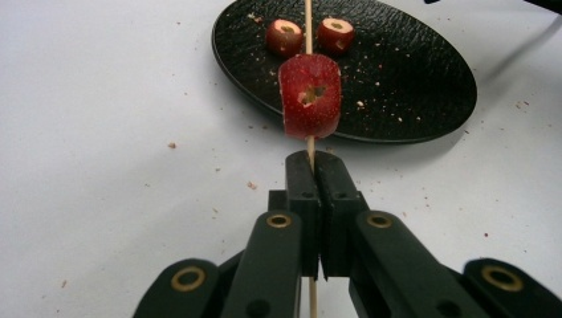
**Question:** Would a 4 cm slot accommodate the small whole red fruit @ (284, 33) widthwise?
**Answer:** yes

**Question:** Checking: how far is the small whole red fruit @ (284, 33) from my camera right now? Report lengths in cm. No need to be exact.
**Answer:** ~22 cm

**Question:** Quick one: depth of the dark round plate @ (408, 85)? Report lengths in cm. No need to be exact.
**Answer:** ~23 cm

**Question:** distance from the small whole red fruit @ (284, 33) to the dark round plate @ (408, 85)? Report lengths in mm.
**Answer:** ~106 mm

